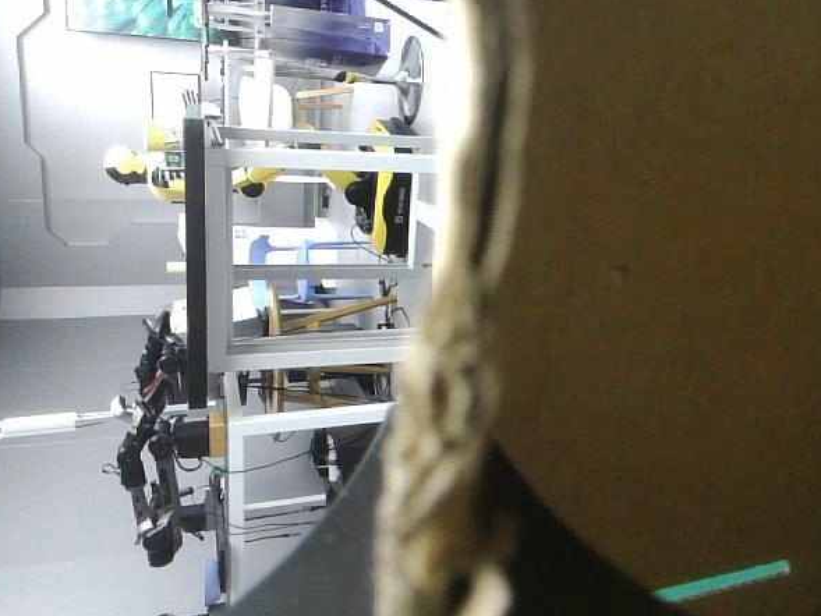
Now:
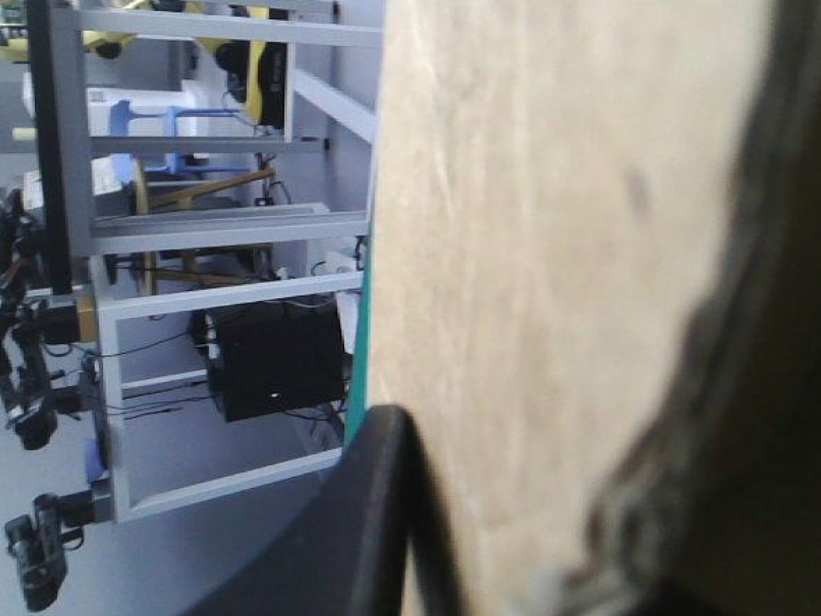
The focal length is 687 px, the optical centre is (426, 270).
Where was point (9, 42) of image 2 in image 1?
[169, 184]
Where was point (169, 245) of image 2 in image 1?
[296, 363]
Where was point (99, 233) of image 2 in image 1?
[234, 350]
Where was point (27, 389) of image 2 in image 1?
[157, 504]
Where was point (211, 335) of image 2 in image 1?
[331, 456]
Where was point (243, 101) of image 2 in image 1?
[369, 232]
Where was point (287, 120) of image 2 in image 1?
[410, 248]
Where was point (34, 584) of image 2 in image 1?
out of view
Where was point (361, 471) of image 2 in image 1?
on the gripper
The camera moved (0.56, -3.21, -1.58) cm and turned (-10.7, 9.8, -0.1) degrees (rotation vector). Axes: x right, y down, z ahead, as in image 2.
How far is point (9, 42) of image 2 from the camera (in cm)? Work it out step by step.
In image 1: (169, 184)
Lens distortion: small
Corrected for the turn = (169, 184) rotated by (10.7, -9.8, 0.1) degrees = (9, 34)
Disparity in y = 34 - 42 = -8 px, too small to triangulate
Estimated depth ≈ 298.7 cm
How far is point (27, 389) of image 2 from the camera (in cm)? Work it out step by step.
In image 1: (157, 504)
Lens distortion: small
Corrected for the turn = (157, 504) rotated by (10.7, -9.8, 0.1) degrees = (27, 381)
Disparity in y = 381 - 389 = -8 px, too small to triangulate
Estimated depth ≈ 206.9 cm
